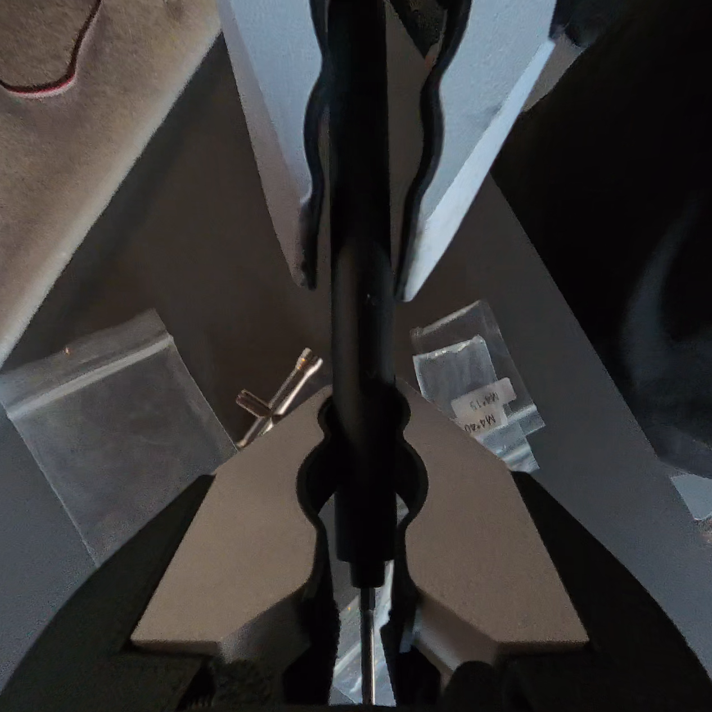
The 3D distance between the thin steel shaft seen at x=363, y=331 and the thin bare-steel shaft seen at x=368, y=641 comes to 3 inches.
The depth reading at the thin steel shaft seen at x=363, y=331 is 5 inches.
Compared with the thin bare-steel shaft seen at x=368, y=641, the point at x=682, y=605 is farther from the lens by 3 inches.
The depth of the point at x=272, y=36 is 4 inches.
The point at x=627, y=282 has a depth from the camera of 9 inches.
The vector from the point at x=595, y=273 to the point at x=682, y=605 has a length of 7 inches.
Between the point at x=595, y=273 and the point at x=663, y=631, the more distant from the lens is the point at x=595, y=273.
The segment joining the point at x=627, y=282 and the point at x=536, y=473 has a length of 4 inches.
